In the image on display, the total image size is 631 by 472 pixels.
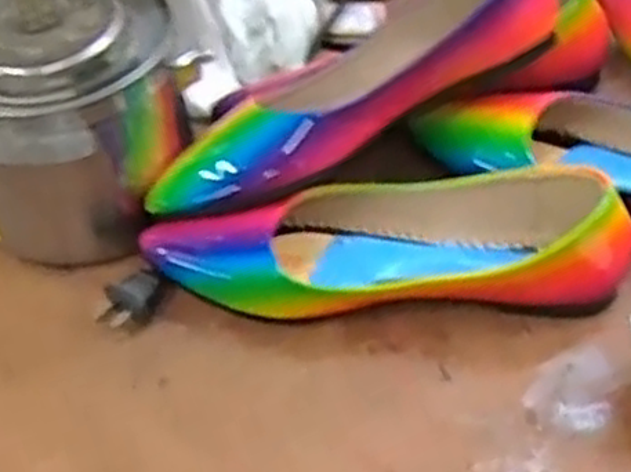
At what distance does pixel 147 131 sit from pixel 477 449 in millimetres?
243

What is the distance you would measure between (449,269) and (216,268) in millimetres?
125

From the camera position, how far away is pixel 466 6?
547 millimetres

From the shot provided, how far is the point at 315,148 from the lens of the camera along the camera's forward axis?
0.536 metres

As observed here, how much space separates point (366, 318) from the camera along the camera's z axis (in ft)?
1.658

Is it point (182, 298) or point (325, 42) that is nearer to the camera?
point (182, 298)

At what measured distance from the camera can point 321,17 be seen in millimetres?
713

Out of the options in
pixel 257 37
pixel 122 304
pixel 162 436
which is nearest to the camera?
pixel 162 436

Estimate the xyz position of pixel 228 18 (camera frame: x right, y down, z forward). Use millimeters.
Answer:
(-59, -148, 671)

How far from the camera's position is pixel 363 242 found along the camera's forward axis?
539 mm

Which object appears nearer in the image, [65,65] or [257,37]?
[65,65]

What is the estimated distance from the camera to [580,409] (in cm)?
45.8

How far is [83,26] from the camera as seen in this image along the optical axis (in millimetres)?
504

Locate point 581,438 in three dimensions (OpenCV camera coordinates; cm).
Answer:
(12.7, 9.6, 44.8)

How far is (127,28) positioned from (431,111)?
0.182m

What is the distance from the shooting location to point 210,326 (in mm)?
505

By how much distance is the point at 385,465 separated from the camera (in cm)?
44.2

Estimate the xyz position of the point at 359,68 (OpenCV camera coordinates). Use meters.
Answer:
(0.026, -0.096, 0.561)

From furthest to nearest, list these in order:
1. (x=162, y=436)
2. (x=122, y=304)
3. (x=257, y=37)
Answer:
1. (x=257, y=37)
2. (x=122, y=304)
3. (x=162, y=436)

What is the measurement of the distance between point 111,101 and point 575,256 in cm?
25.1

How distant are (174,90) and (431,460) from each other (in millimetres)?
240

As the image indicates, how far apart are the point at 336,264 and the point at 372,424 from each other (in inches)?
4.08

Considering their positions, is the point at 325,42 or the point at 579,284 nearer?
the point at 579,284
